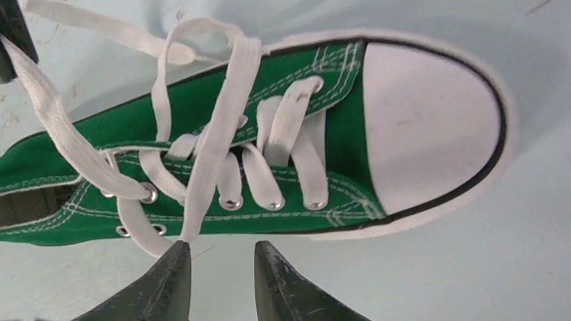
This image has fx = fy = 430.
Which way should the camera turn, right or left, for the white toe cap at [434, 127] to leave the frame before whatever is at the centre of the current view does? left
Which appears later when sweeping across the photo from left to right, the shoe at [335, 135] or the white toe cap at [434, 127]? the white toe cap
